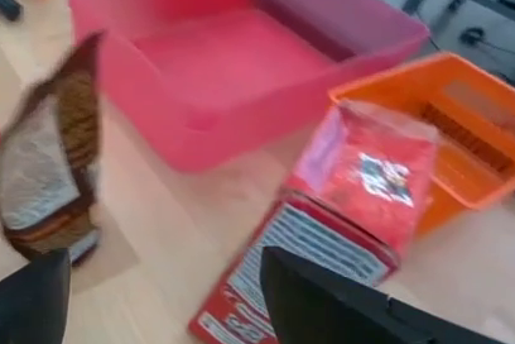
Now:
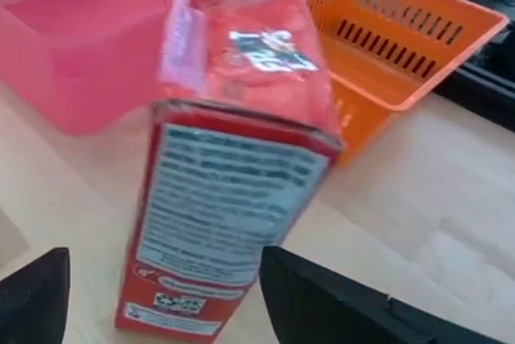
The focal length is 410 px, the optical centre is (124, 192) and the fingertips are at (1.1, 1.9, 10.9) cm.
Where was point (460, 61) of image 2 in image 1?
out of view
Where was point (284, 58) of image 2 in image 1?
[391, 188]
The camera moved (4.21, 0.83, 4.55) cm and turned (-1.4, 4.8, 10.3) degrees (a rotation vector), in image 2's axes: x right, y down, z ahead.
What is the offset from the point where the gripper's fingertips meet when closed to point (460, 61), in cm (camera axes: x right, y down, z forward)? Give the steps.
Same point in image 1: out of view, so can't triangulate
Estimated depth ≈ 22.3 cm
Right of the camera ≈ 18.5 cm
Down from the camera ≈ -7.2 cm
Offset = (right, down, depth) - fingertips = (18.5, -7.2, 22.3) - (1.1, 1.9, 10.9) = (17.4, -9.1, 11.4) cm
If I closed now, would that point be between the fingertips? no
